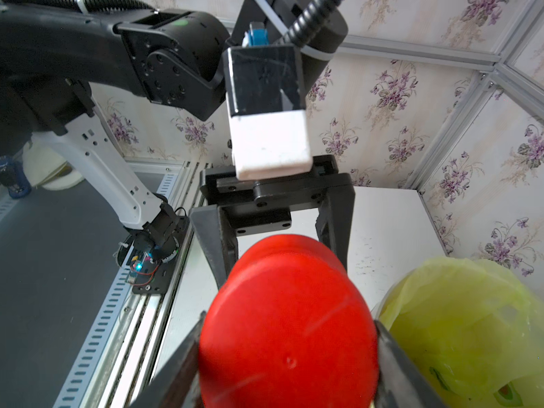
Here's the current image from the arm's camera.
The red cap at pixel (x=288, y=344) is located 1.2 inches from the end effector's fingertips.
